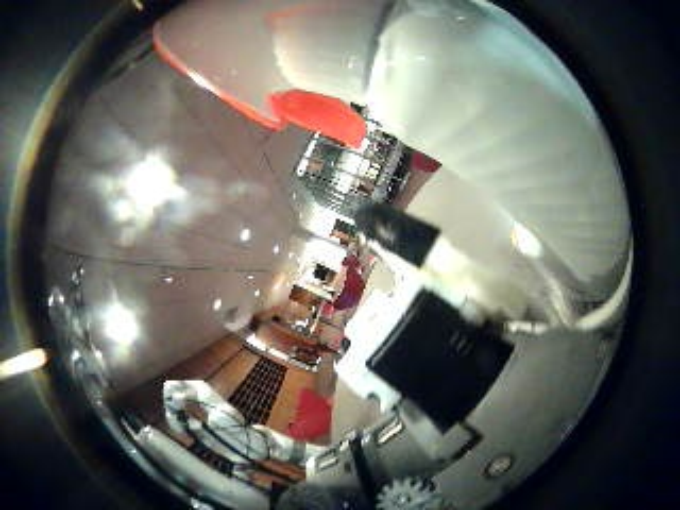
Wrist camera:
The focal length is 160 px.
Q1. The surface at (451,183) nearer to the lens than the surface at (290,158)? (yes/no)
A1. Yes

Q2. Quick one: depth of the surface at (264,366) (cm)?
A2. About 343 centimetres

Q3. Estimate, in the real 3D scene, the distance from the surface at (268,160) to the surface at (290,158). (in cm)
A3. About 75 centimetres

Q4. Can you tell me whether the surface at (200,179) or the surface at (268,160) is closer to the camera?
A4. The surface at (200,179)

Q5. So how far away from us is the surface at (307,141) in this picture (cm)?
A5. About 361 centimetres

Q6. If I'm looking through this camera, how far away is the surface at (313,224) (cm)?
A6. About 579 centimetres

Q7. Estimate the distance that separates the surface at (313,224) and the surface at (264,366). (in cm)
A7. About 475 centimetres

